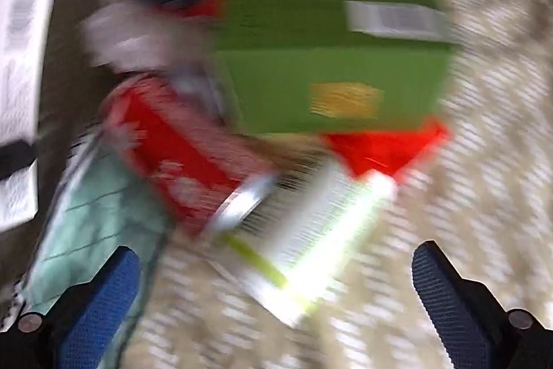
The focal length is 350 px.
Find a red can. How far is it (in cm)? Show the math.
Pixel: (183, 155)
Endpoints: (153, 186), (210, 117)
Span in pixels = √((210 - 153)² + (186 - 117)²) = 89 px
True span ≈ 4.5 cm
Distance from the camera = focal length · true span / span in pixels = 350 · 4.5 / 89 = 17.7 cm
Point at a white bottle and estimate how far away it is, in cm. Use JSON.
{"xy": [315, 241], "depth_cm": 15.0}
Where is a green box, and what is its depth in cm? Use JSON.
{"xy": [332, 45], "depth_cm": 12.0}
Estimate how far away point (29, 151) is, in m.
0.16
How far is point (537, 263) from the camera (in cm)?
17.7
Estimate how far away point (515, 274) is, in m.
0.18
